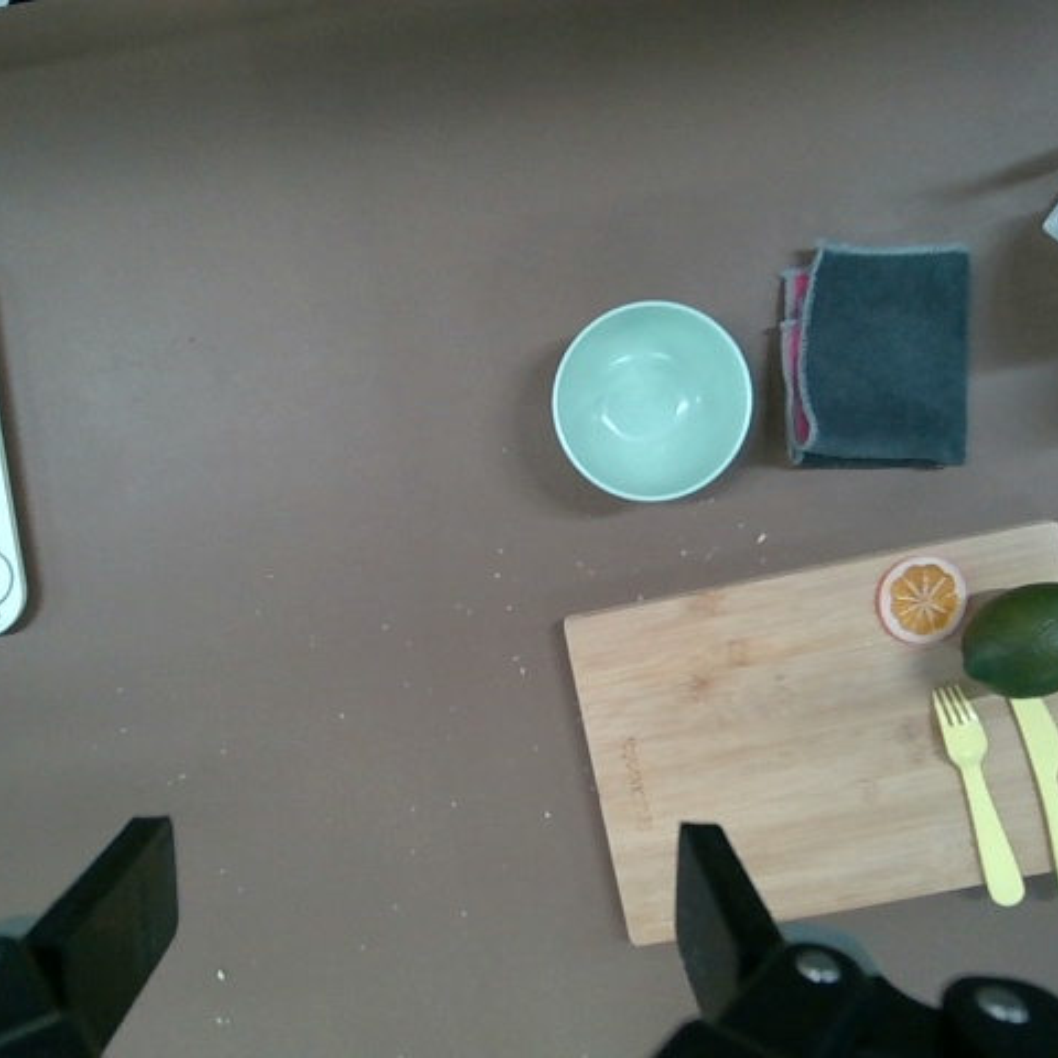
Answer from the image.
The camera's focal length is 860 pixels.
### width of the orange slice less than 10 cm? True or false?
true

### Keeping the camera still, which direction would the cutting board at (757, 706) have to move to be centred left-to-right in the image? Answer left or right.
left

### hey, in this photo is the cutting board at (757, 706) on the left or right side of the orange slice?
left

